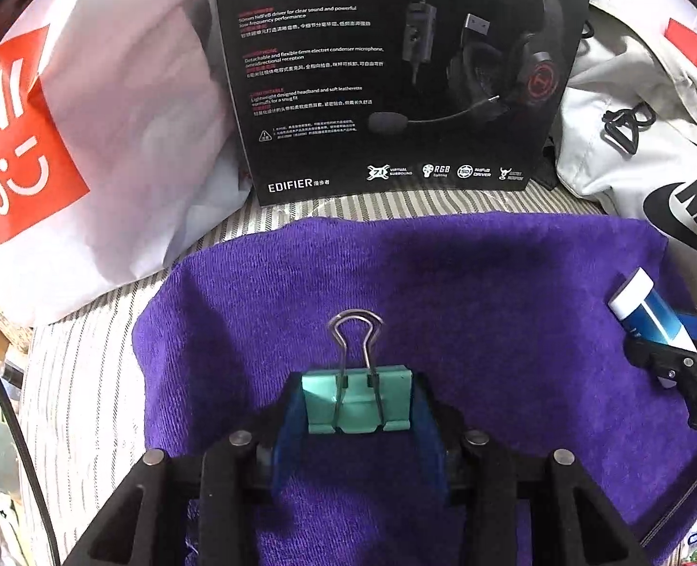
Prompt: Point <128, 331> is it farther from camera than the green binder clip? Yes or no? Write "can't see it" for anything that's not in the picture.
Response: yes

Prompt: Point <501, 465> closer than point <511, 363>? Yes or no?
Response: yes

